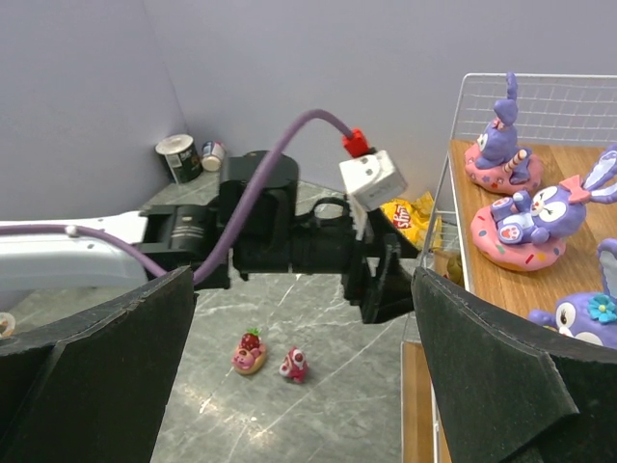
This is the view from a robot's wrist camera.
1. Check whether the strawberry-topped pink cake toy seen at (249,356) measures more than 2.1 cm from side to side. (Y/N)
Y.
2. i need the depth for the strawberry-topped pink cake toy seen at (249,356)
Somewhere near 64.2 cm.
